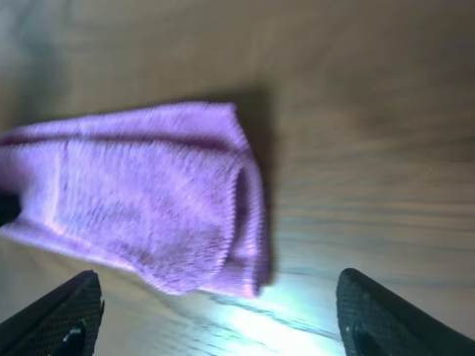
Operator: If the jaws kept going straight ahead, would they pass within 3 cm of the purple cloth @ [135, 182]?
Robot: No.
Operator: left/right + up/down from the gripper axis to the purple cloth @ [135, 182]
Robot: Left: 5.9 cm, down: 3.0 cm.
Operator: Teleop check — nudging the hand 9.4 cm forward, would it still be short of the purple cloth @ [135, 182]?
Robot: Yes.
